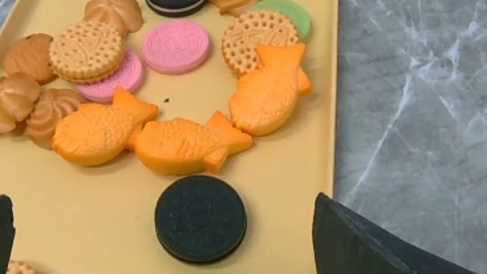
**Question:** Moving sideways at a steady speed, the yellow tray at 85,232 would exit the picture slowest by heading which way, left or right?
**Answer:** Right.

**Question:** Starting from the middle of the photo, should the arm slide right or left to avoid the yellow tray at 85,232?
**Answer:** Right.

